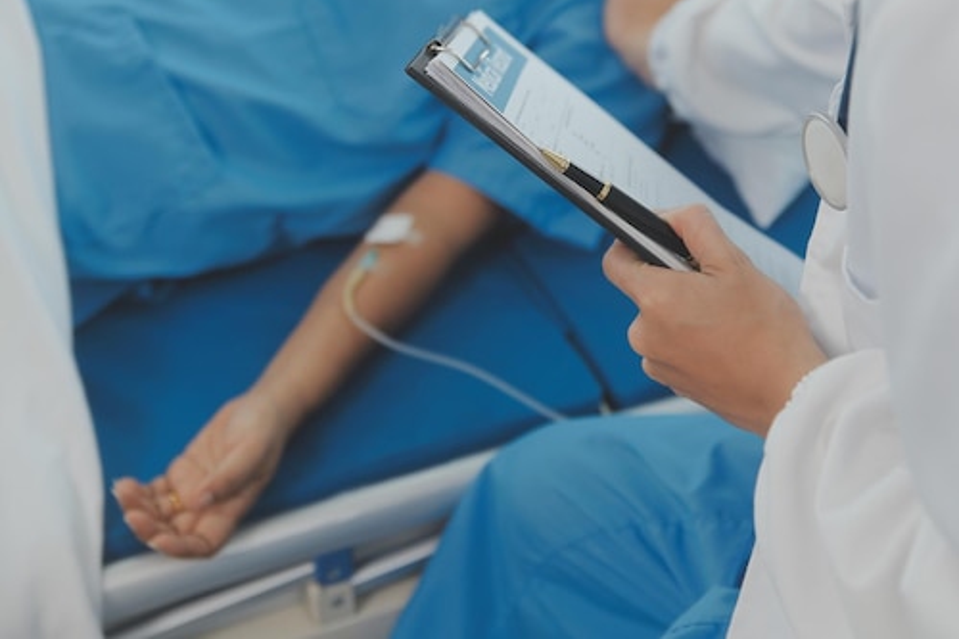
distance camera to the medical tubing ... 166 centimetres.
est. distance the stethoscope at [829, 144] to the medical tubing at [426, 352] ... 67 centimetres.
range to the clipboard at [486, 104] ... 113 centimetres.
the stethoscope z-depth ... 107 centimetres.
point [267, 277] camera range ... 174 centimetres.
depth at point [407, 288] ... 167 centimetres.
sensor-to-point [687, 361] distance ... 119 centimetres.
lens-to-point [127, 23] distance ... 169 centimetres.
